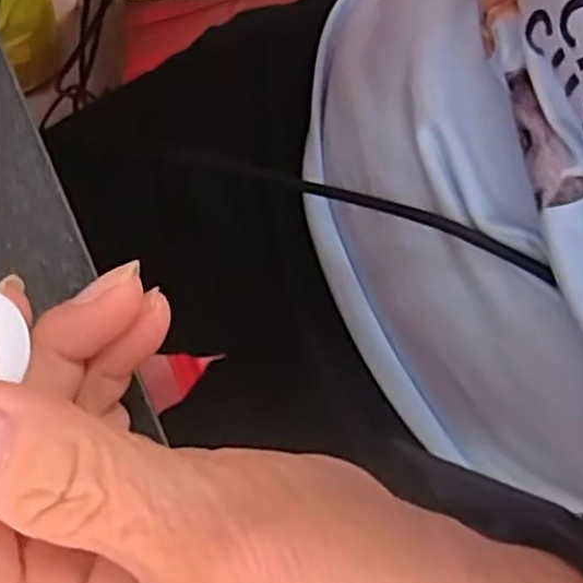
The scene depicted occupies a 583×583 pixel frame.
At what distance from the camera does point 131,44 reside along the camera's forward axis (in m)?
0.612

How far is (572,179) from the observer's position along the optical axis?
10.59 inches

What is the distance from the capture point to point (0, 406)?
0.135 meters

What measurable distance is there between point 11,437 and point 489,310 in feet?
0.689

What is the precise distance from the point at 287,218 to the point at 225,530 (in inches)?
10.78

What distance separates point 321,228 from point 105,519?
23.8cm

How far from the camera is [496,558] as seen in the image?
0.626 feet

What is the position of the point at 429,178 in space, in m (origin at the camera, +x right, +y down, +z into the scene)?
(0.049, -0.043, 0.303)

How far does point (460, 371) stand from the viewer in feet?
1.057

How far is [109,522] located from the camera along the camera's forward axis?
134 millimetres

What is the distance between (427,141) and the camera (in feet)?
0.993

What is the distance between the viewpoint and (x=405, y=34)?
320 mm

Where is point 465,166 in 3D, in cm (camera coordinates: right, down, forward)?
(6.1, -4.7, 29.9)

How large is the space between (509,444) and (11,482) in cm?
22.6

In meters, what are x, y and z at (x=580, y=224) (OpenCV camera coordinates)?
(0.090, -0.024, 0.273)

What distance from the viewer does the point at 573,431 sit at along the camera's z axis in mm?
308
